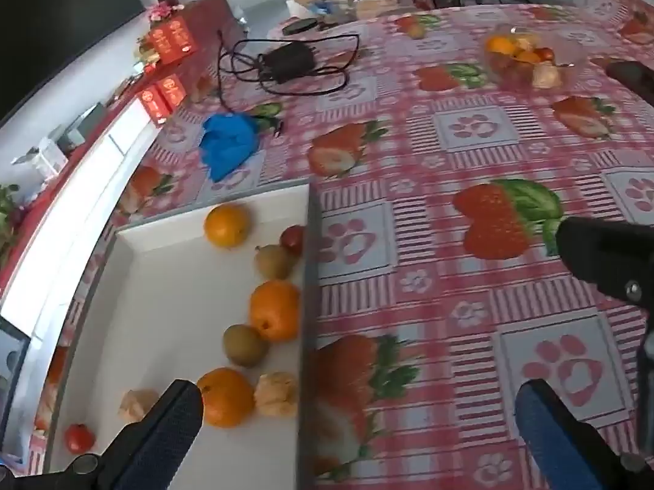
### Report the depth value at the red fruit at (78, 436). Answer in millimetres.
about 198 mm

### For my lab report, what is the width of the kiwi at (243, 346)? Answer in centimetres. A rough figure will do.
about 3 cm

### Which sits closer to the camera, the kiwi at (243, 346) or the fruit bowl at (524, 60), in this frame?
the kiwi

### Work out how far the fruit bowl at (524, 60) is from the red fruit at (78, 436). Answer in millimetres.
about 540 mm

